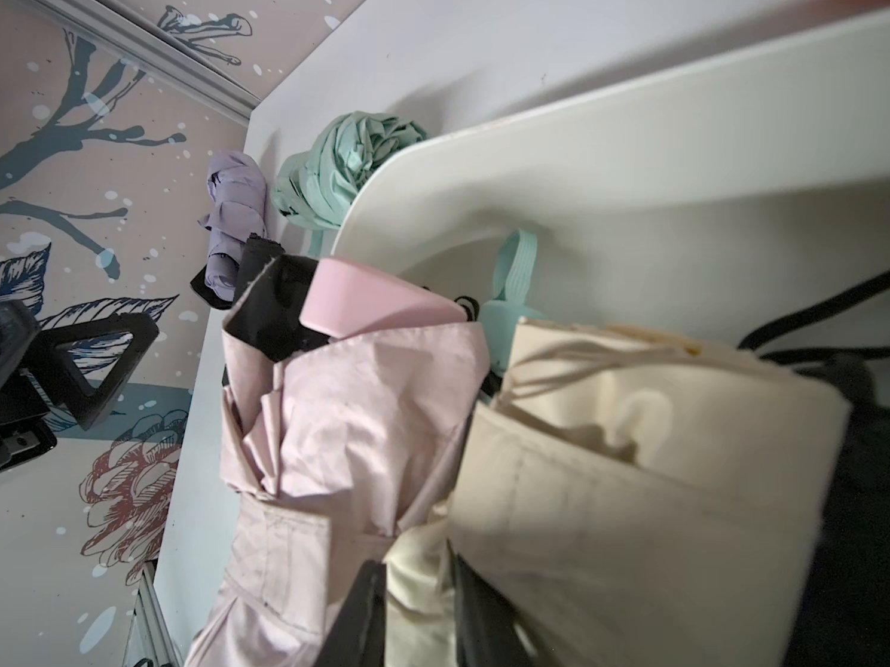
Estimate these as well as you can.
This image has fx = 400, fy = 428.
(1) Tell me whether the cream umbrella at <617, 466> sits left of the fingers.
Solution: nope
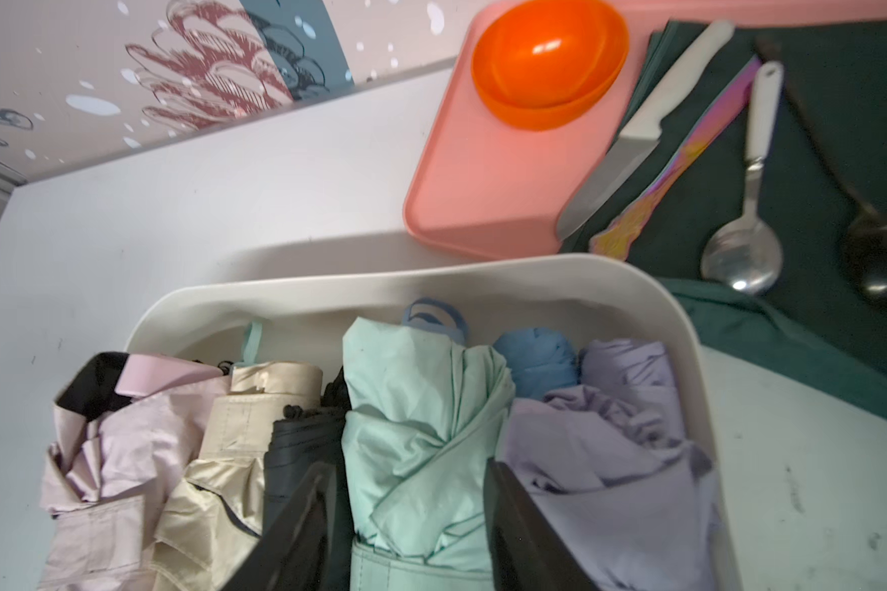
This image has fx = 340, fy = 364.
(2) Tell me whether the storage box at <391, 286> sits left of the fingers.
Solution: yep
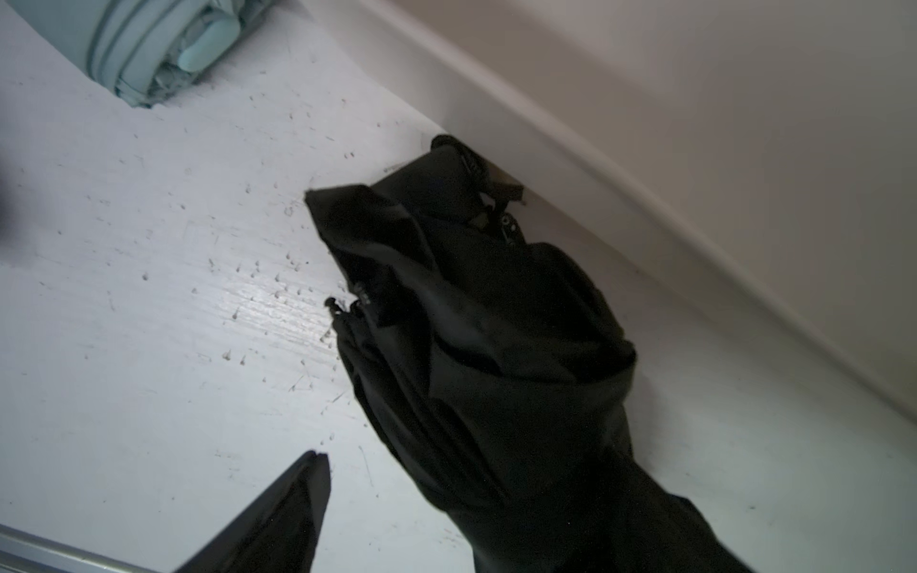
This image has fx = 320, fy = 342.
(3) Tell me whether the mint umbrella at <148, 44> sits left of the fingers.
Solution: yep
